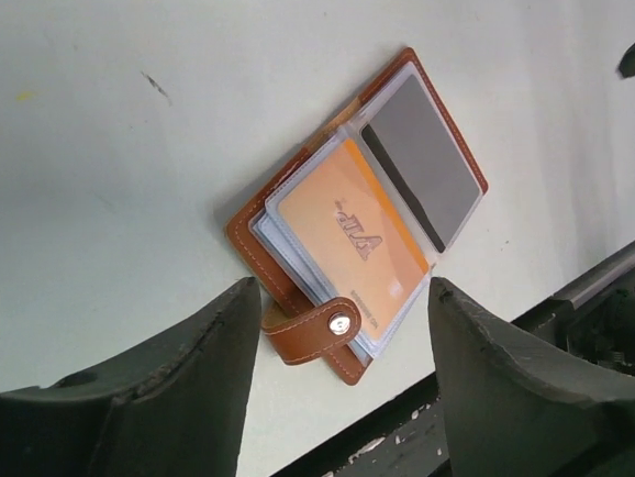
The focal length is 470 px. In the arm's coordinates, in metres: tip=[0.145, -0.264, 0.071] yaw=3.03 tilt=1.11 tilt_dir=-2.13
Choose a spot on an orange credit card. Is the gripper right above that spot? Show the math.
Orange credit card: at (337, 212)
Where the gripper would land: (242, 283)
Error right in the picture ≈ 0.041 m
Error up in the picture ≈ 0.032 m
Picture right, in the arm's axes = (cos(yaw), sin(yaw)) = (cos(3.03), sin(3.03)) = (-0.994, 0.111)
Picture up, in the arm's axes = (-sin(yaw), cos(yaw)) = (-0.111, -0.994)
Move = error right × picture right + error up × picture up = 0.041 × (-0.994, 0.111) + 0.032 × (-0.111, -0.994) = (-0.044, -0.027) m
Goal = tip + move = (0.145, -0.264) + (-0.044, -0.027) = (0.101, -0.291) m
Distance to move = √((-0.044)² + (-0.027)²) = 0.052 m
Lined up (within 0.02 m)? 0.052 ≥ 0.02, so no
